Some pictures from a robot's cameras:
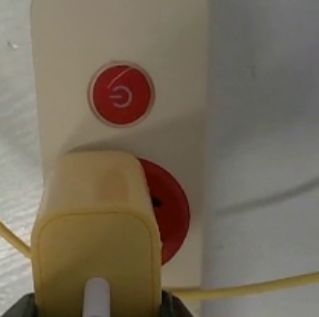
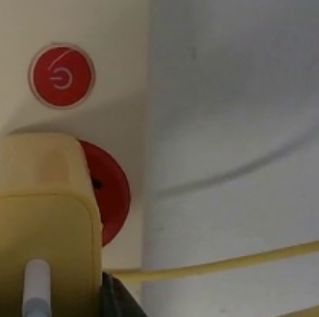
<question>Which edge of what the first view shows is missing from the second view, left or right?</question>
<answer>left</answer>
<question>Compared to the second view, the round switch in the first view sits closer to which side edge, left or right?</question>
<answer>right</answer>
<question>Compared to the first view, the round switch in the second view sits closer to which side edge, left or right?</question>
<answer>left</answer>
